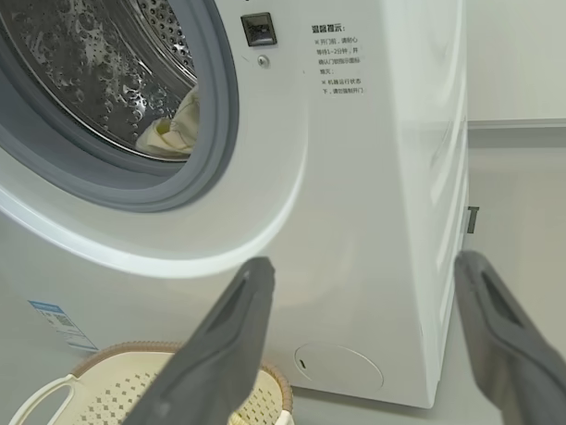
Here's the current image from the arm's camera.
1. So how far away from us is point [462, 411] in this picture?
About 537 millimetres
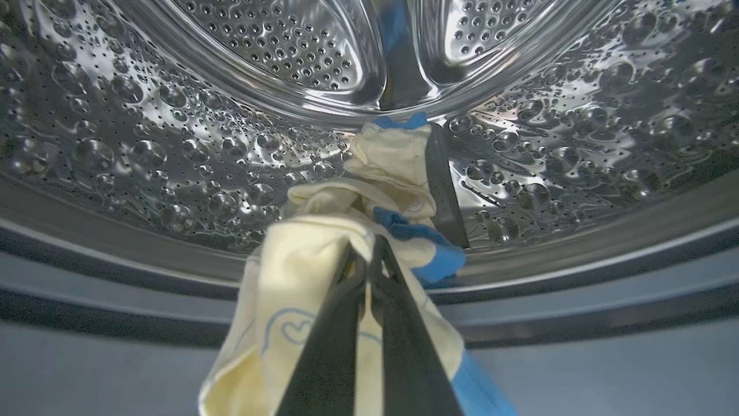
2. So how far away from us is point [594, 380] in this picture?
About 116 millimetres
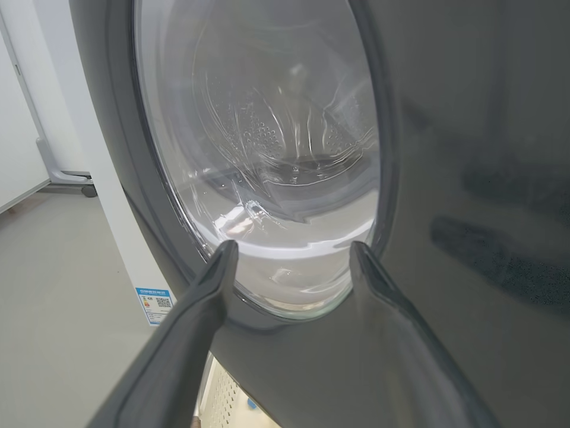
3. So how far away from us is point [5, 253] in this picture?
About 862 millimetres
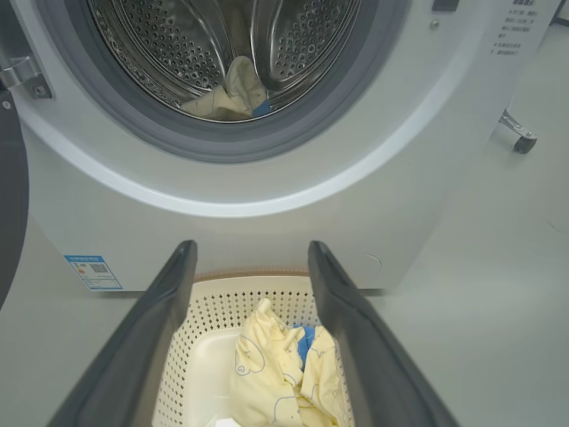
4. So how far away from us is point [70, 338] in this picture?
About 478 millimetres
